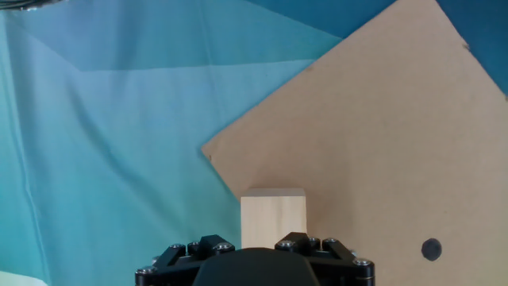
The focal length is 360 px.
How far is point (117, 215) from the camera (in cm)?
40.0
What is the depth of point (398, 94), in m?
0.374
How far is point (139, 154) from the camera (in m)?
0.398
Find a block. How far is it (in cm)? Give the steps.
Pixel: (274, 207)
Edges: (242, 218), (306, 217)
Span in pixels = sqrt((306 - 242)^2 + (218 - 217)^2) = 64 px
True span ≈ 5.8 cm
Distance from the camera = focal length * true span / span in pixels = 360 * 5.8 / 64 = 32.6 cm
